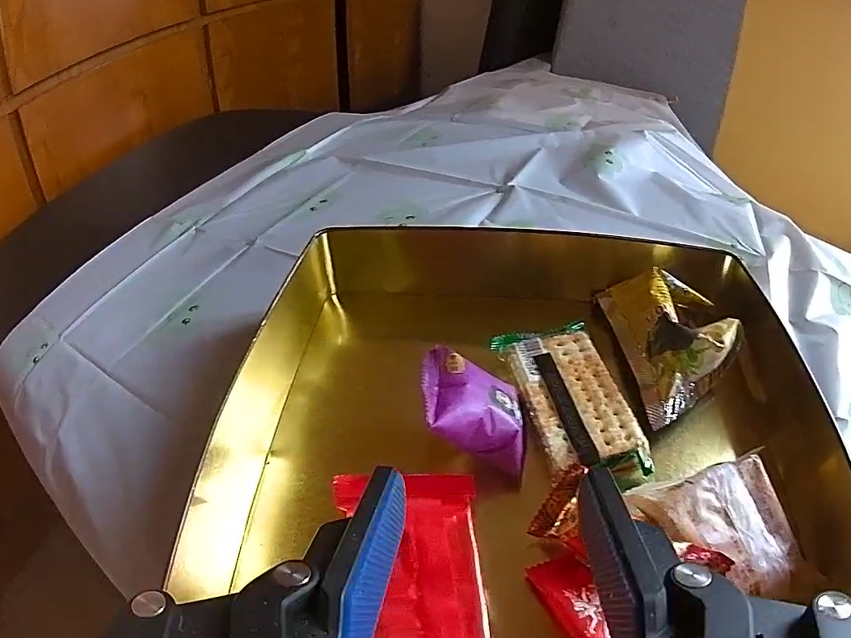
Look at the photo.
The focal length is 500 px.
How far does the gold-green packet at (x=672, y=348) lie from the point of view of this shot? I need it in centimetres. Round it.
It's roughly 24 cm from the lens.
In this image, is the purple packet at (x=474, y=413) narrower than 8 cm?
yep
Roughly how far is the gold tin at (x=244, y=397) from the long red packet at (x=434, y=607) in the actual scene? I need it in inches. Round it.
roughly 5 in
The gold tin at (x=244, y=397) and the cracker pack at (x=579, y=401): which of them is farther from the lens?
My answer is the cracker pack.
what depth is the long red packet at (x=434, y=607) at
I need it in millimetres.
Roughly 172 mm from the viewpoint.
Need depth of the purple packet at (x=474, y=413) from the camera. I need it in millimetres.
The depth is 212 mm.
